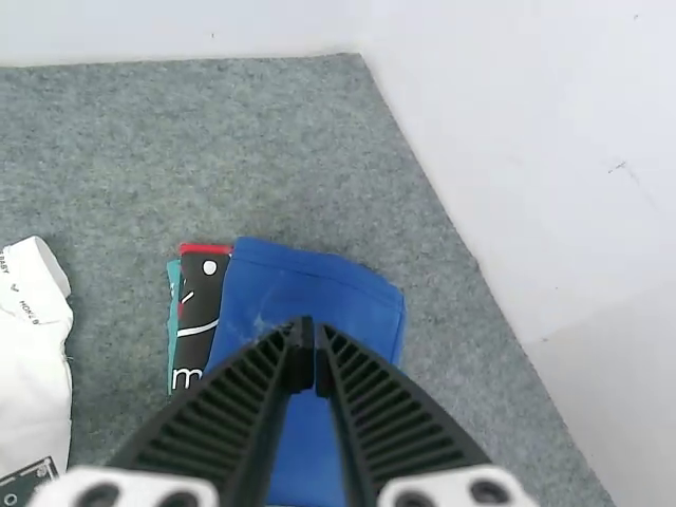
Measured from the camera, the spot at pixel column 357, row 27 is 56.8 cm away.
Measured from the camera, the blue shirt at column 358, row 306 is 34.7 cm away.
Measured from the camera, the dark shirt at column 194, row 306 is 33.6 cm away.
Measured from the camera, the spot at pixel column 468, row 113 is 48.2 cm away.
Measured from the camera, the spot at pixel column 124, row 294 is 37.3 cm away.
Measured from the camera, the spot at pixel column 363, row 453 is 8.5 cm away.
